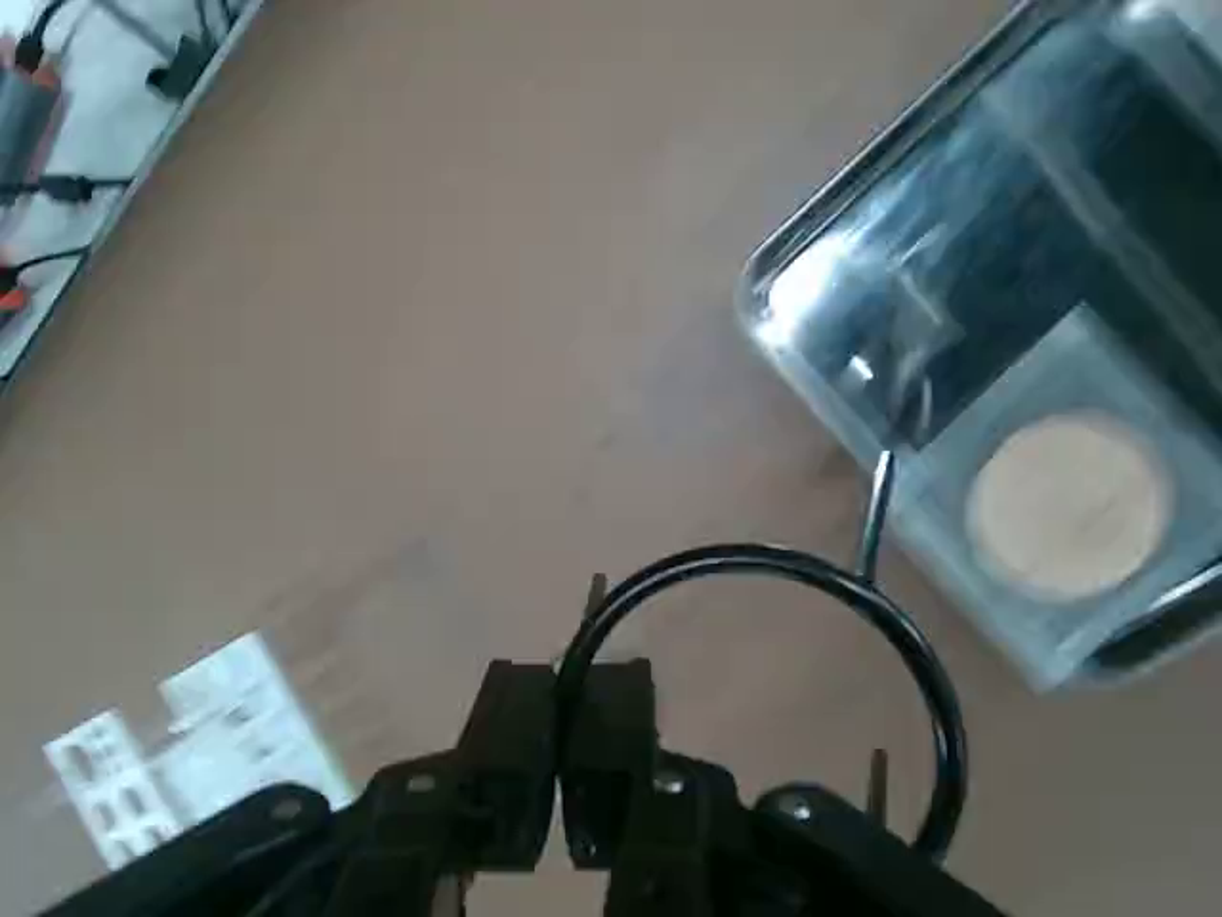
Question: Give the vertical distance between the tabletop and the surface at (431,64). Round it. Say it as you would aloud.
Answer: Zero centimetres

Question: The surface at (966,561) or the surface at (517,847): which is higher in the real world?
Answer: The surface at (517,847)

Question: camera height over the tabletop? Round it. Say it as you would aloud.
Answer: Thirty-eight centimetres

